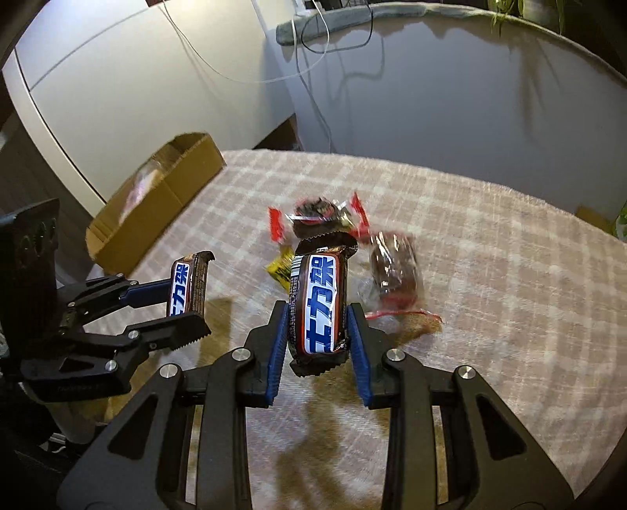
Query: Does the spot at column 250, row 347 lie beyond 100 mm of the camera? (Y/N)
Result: N
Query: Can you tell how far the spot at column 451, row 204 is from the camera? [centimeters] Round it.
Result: 20 cm
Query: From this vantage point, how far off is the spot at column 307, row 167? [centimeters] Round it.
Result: 29 cm
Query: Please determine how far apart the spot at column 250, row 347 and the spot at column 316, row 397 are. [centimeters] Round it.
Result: 9 cm
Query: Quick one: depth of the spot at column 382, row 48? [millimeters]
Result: 420 mm
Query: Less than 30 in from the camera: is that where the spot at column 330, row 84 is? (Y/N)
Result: Y
